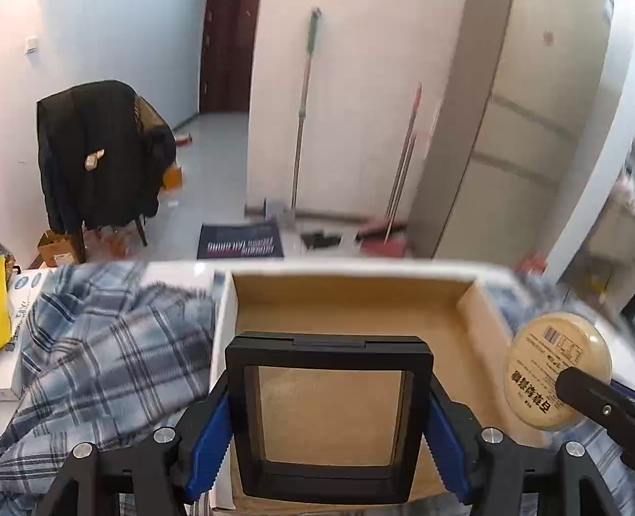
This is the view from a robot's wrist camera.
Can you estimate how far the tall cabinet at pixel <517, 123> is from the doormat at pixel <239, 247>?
138.8 cm or so.
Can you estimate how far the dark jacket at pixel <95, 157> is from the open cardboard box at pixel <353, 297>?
122.9 cm or so.
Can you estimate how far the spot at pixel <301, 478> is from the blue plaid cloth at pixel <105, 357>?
19.4 cm or so.
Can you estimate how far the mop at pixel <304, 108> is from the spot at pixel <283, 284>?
133.3 cm or so.
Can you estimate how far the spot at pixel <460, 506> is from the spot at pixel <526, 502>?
7.1 cm or so.
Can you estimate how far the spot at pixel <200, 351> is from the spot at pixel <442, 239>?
125.1 cm or so.
